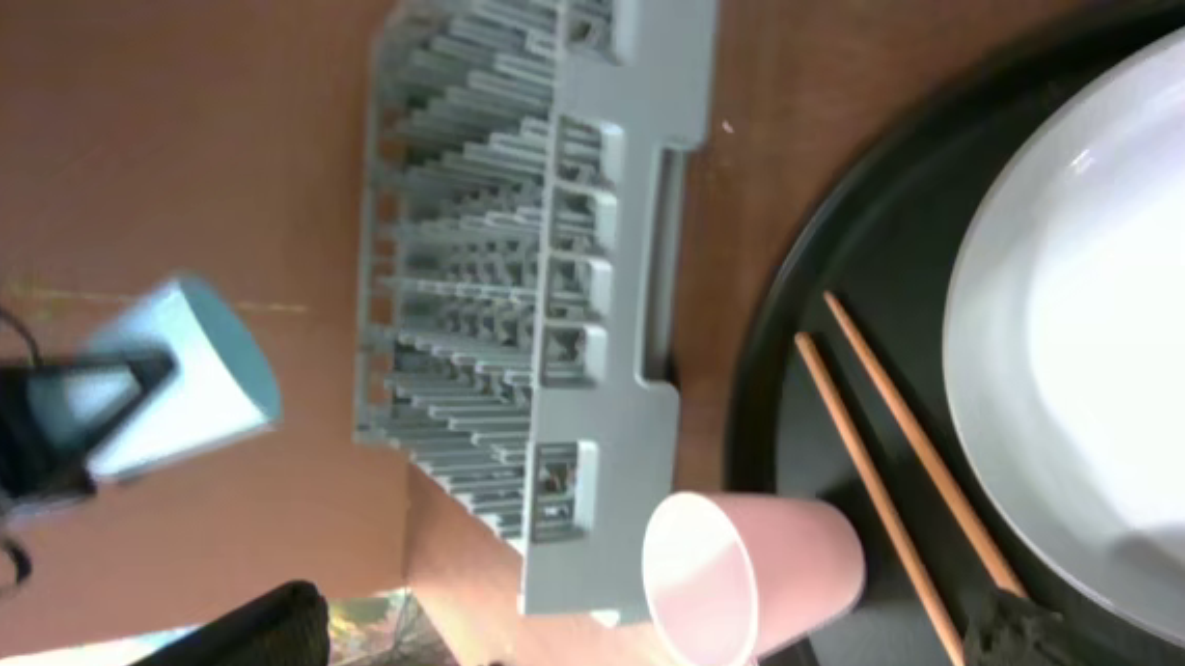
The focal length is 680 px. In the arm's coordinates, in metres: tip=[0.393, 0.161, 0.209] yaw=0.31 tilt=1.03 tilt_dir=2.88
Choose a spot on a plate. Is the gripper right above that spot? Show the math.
Plate: pixel (1132, 308)
Where the gripper would land: (1180, 500)
Gap right in the image ≈ -0.011 m
Gap up in the image ≈ 0.064 m
Image right, in the arm's axes = (cos(yaw), sin(yaw)) = (cos(0.31), sin(0.31)) = (0.952, 0.305)
Image up, in the arm's axes = (-sin(yaw), cos(yaw)) = (-0.305, 0.952)
Move = gap right * image right + gap up * image up = -0.011 * (0.952, 0.305) + 0.064 * (-0.305, 0.952) = (-0.030, 0.058) m
Goal = tip + move = (0.393, 0.161) + (-0.030, 0.058) = (0.363, 0.219) m
Distance to move = sqrt((-0.030)^2 + 0.058^2) = 0.065 m
Lined up (within 0.02 m)? 0.065 >= 0.02, so no
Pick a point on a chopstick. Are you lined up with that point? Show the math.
Chopstick: pixel (947, 486)
Where the gripper would land: (1180, 500)
Gap right in the image ≈ -0.080 m
Gap up in the image ≈ -0.004 m
Image right, in the arm's axes = (cos(yaw), sin(yaw)) = (cos(0.31), sin(0.31)) = (0.952, 0.305)
Image up, in the arm's axes = (-sin(yaw), cos(yaw)) = (-0.305, 0.952)
Move = gap right * image right + gap up * image up = -0.080 * (0.952, 0.305) + (-0.004) * (-0.305, 0.952) = (-0.075, -0.028) m
Goal = tip + move = (0.393, 0.161) + (-0.075, -0.028) = (0.318, 0.133) m
Distance to move = sqrt((-0.075)^2 + (-0.028)^2) = 0.080 m
Lined up (within 0.02 m)? 0.080 >= 0.02, so no
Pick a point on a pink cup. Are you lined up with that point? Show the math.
Pink cup: pixel (754, 567)
Where the gripper would land: (1180, 500)
Gap right in the image ≈ -0.118 m
Gap up in the image ≈ -0.034 m
Image right, in the arm's axes = (cos(yaw), sin(yaw)) = (cos(0.31), sin(0.31)) = (0.952, 0.305)
Image up, in the arm's axes = (-sin(yaw), cos(yaw)) = (-0.305, 0.952)
Move = gap right * image right + gap up * image up = -0.118 * (0.952, 0.305) + (-0.034) * (-0.305, 0.952) = (-0.102, -0.068) m
Goal = tip + move = (0.393, 0.161) + (-0.102, -0.068) = (0.291, 0.093) m
Distance to move = sqrt((-0.102)^2 + (-0.068)^2) = 0.123 m
Lined up (within 0.02 m)? 0.123 >= 0.02, so no
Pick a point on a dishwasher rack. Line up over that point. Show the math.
Dishwasher rack: pixel (563, 198)
Where the gripper would land: (1180, 500)
Gap right in the image ≈ -0.265 m
Gap up in the image ≈ 0.151 m
Image right, in the arm's axes = (cos(yaw), sin(yaw)) = (cos(0.31), sin(0.31)) = (0.952, 0.305)
Image up, in the arm's axes = (-sin(yaw), cos(yaw)) = (-0.305, 0.952)
Move = gap right * image right + gap up * image up = -0.265 * (0.952, 0.305) + 0.151 * (-0.305, 0.952) = (-0.298, 0.063) m
Goal = tip + move = (0.393, 0.161) + (-0.298, 0.063) = (0.095, 0.224) m
Distance to move = sqrt((-0.298)^2 + 0.063^2) = 0.305 m
Lined up before moving (within 0.02 m)? 0.305 >= 0.02, so no
